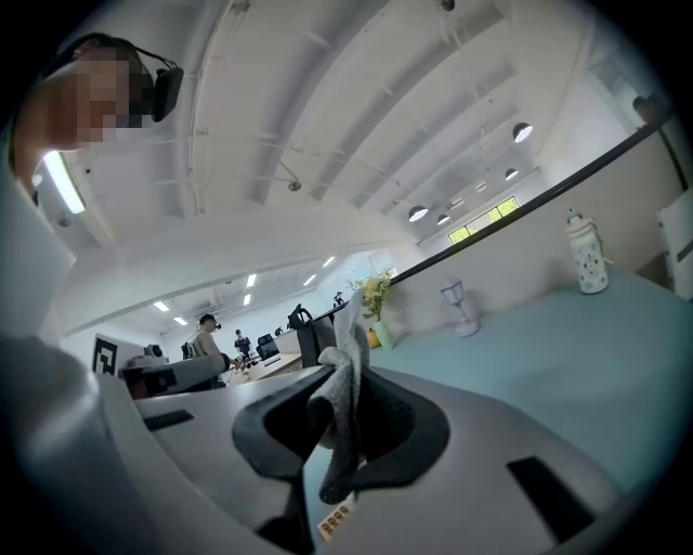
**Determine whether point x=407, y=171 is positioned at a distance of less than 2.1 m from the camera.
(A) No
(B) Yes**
(A) No

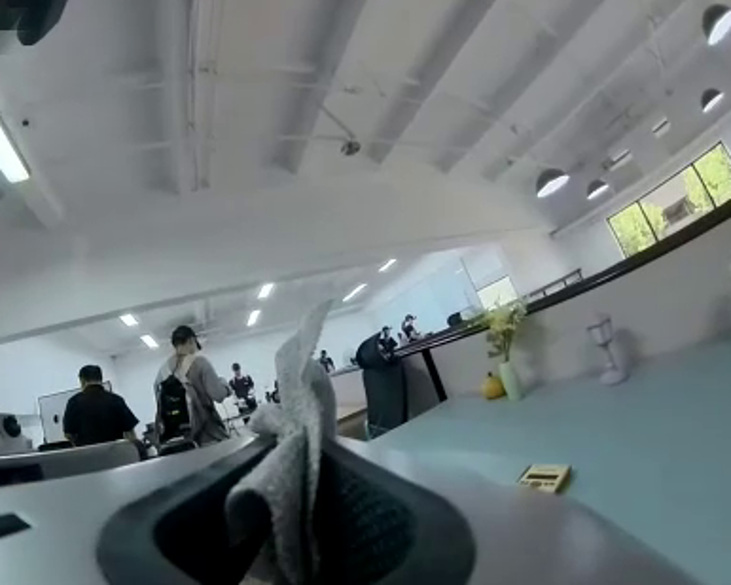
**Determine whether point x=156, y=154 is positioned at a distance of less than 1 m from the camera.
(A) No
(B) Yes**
(A) No

